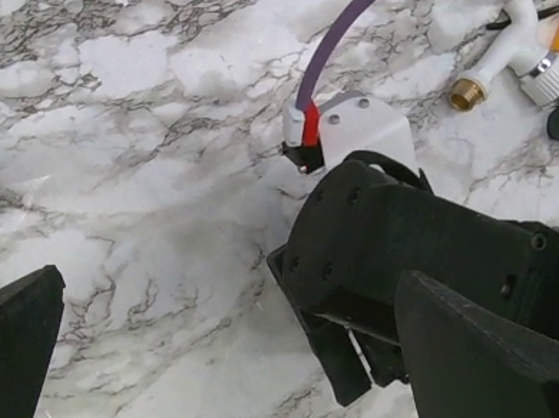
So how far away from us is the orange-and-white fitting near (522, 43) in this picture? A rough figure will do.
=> 44 centimetres
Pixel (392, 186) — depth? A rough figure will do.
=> 17 centimetres
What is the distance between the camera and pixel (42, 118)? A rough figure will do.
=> 35 centimetres
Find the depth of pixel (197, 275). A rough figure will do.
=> 38 centimetres
